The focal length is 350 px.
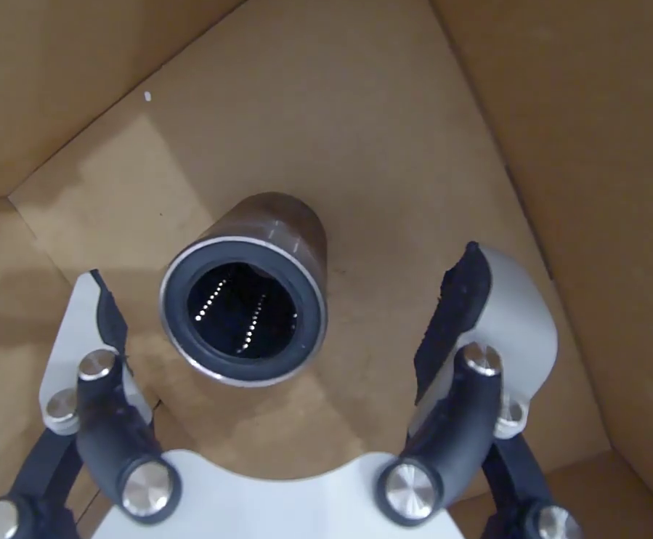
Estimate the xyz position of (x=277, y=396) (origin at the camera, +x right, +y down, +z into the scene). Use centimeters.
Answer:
(-2.8, 7.1, 19.3)

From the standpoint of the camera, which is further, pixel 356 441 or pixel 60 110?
pixel 356 441

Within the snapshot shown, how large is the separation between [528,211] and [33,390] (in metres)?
0.226

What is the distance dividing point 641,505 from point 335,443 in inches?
6.11

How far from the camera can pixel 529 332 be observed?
0.088 metres

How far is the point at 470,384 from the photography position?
0.256 feet

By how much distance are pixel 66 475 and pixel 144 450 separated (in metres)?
0.027

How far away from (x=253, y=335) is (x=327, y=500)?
64 millimetres

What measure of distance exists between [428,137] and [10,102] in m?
0.151

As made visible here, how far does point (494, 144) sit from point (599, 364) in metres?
0.111

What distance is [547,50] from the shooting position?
8.6 cm

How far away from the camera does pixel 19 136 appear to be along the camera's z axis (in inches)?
4.60

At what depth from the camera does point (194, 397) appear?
19.5cm

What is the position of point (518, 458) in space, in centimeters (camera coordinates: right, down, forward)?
(4.4, 4.3, 8.2)

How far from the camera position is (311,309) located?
9.8cm

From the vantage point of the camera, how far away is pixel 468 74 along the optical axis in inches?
5.25

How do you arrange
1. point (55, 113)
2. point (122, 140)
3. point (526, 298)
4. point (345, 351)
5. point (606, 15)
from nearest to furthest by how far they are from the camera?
1. point (606, 15)
2. point (526, 298)
3. point (55, 113)
4. point (122, 140)
5. point (345, 351)

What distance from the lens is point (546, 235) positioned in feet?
0.486

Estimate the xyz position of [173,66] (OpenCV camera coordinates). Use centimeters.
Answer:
(-6.5, -8.6, 13.5)

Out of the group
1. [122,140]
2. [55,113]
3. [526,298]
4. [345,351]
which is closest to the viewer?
[526,298]

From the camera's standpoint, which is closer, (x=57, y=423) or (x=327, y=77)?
(x=57, y=423)

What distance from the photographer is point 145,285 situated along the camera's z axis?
17.1cm
